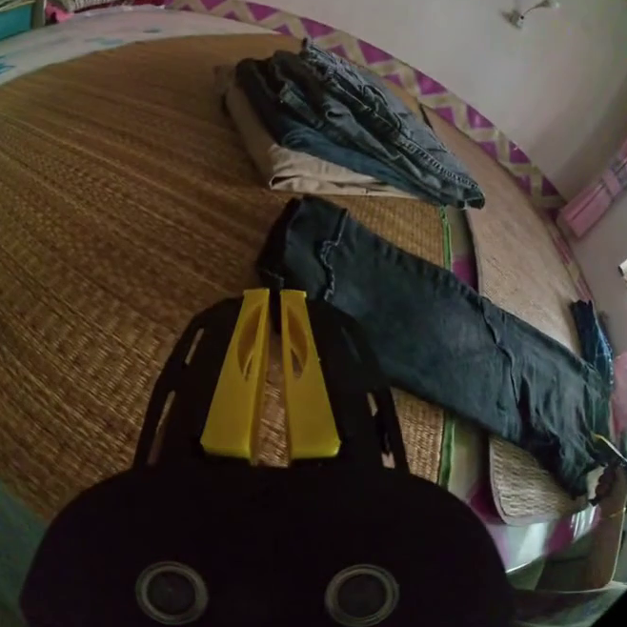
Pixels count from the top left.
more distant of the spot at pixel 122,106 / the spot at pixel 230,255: The spot at pixel 122,106
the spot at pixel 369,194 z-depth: 15.0 inches
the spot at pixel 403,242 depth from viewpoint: 14.2 inches
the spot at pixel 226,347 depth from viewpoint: 3.5 inches
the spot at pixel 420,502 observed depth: 2.0 inches
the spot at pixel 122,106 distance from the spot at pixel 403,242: 19.4 inches
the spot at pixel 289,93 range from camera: 9.7 inches
